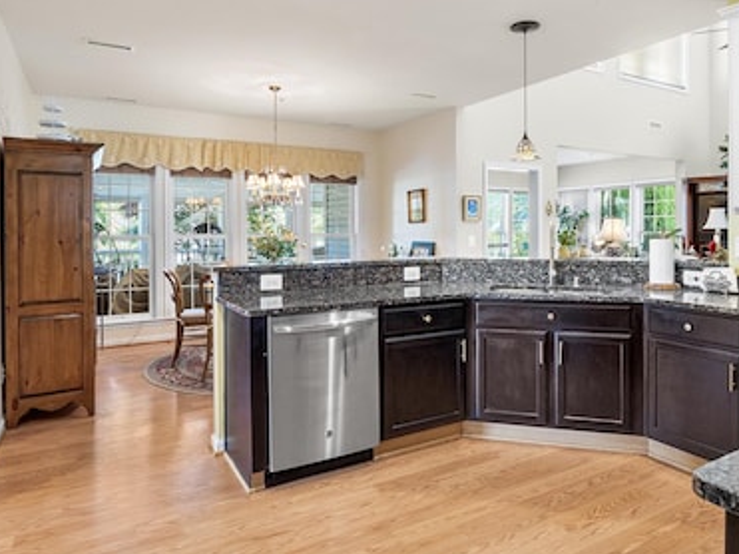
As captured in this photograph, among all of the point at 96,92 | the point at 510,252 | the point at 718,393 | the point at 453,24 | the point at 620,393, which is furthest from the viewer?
the point at 510,252

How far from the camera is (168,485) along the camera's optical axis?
2962 millimetres

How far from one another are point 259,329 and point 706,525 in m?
2.15

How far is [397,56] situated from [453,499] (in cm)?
330

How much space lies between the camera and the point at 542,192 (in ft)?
22.6

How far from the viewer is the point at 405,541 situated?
2371 mm

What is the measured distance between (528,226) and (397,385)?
4.78m

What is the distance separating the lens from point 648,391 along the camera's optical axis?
118 inches

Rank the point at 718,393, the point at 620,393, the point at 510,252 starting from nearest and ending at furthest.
the point at 718,393, the point at 620,393, the point at 510,252

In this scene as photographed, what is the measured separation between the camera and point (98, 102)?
20.2 ft

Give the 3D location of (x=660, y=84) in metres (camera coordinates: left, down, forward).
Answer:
(-4.27, -2.82, 7.65)

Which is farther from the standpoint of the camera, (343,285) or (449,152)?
(449,152)

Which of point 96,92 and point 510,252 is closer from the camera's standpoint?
point 96,92

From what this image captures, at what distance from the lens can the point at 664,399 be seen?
9.53 feet

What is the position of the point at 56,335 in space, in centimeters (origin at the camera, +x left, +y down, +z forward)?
(205, 37, 386)

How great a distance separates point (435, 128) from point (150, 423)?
4446 millimetres

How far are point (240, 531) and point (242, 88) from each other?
4.28m

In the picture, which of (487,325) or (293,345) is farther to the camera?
(487,325)

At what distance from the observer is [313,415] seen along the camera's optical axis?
2.91 metres

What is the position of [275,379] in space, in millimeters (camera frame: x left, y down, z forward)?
(446, 489, 2810)

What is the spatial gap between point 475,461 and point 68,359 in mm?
2753

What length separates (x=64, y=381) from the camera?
3.95m

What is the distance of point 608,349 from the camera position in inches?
121
